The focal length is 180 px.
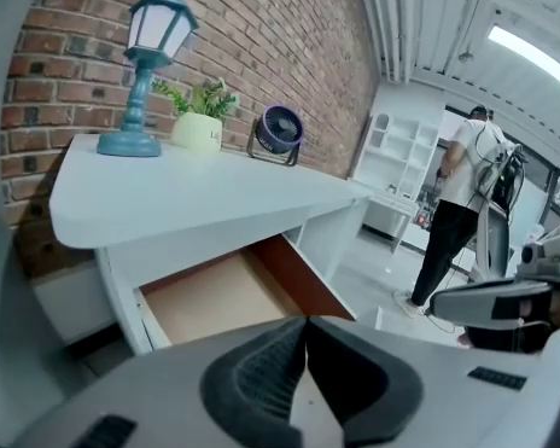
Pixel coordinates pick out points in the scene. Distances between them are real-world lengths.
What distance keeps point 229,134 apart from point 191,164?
0.65 meters

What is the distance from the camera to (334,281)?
1287 mm

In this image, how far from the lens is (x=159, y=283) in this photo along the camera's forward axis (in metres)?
0.25

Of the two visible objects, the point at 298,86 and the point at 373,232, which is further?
the point at 373,232

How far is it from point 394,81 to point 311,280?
3235mm

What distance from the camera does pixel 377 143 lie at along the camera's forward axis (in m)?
2.29

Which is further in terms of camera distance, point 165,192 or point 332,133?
point 332,133

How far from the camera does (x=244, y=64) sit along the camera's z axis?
623 millimetres

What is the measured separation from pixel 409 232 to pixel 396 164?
1.13 m

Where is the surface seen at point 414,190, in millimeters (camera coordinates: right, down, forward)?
(1880, -498, 2144)

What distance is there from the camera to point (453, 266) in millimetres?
2141

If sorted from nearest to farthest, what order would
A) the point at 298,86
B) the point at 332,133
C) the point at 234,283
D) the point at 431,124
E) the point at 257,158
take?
the point at 234,283
the point at 257,158
the point at 298,86
the point at 332,133
the point at 431,124

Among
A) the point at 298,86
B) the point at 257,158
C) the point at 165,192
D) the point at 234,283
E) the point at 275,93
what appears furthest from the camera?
the point at 298,86

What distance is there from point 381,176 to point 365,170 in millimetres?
271

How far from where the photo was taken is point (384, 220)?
259.5 centimetres

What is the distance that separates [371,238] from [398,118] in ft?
6.01

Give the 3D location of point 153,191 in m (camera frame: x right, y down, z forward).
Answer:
(-0.075, -0.020, 0.099)

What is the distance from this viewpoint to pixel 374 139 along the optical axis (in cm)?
229.7

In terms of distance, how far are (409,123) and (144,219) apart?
120.42 inches

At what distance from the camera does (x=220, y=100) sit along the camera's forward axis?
406mm

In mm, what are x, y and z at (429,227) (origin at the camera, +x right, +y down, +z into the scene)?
(2381, 42, 2363)

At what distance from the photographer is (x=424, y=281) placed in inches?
40.57
